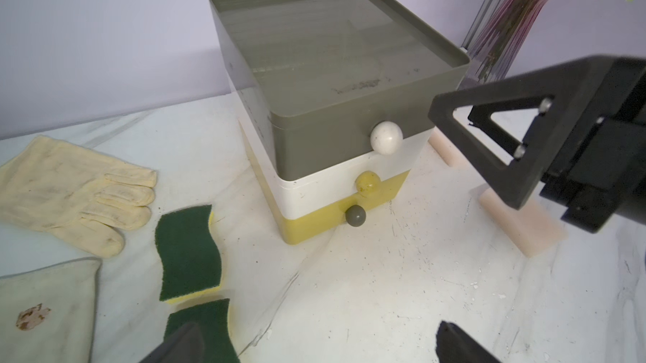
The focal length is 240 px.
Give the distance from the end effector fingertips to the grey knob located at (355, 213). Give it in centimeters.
24.0

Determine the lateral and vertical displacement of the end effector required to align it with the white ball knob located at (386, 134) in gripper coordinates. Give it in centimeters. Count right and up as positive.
[5.7, 3.9]

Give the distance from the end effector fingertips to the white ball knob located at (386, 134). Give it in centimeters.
16.7

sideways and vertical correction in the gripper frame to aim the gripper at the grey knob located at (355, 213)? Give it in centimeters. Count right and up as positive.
[4.5, -7.8]

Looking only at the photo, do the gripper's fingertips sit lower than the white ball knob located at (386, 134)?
yes

